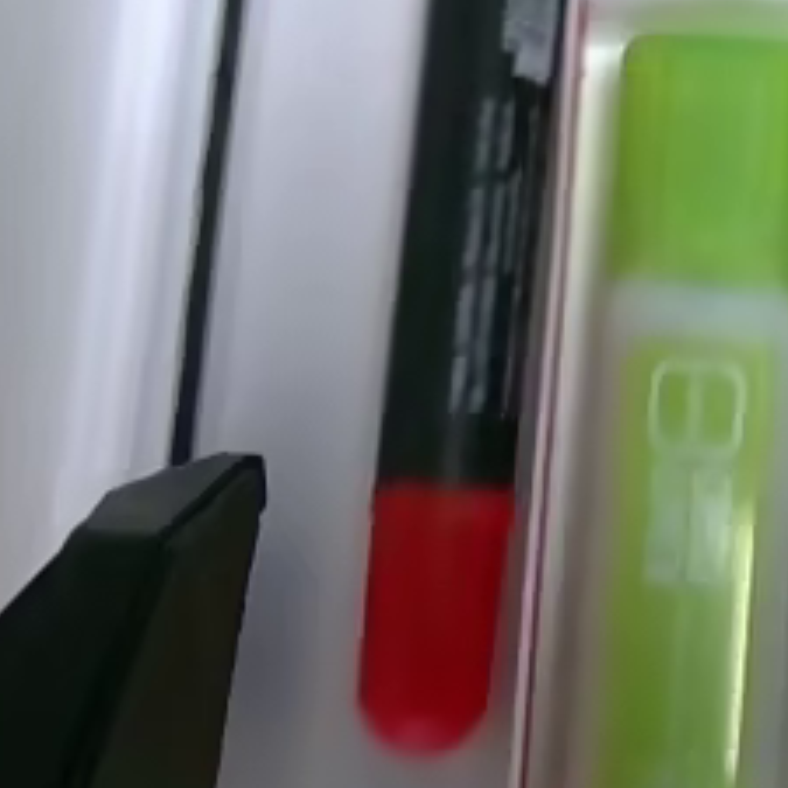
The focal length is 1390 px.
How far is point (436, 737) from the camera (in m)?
0.168
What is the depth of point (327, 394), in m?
0.182
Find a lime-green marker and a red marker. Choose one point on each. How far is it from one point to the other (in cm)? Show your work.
Lime-green marker: at (684, 611), depth: about 16.6 cm
Red marker: at (443, 520), depth: about 16.7 cm
Offset across the image: about 3.1 cm
Depth offset = 16.7 - 16.6 = 0.1 cm
Distance = sqrt(offset across the image^2 + depth offset^2) = sqrt(3.1^2 + 0.1^2) = 3.1 cm
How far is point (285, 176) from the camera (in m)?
0.187
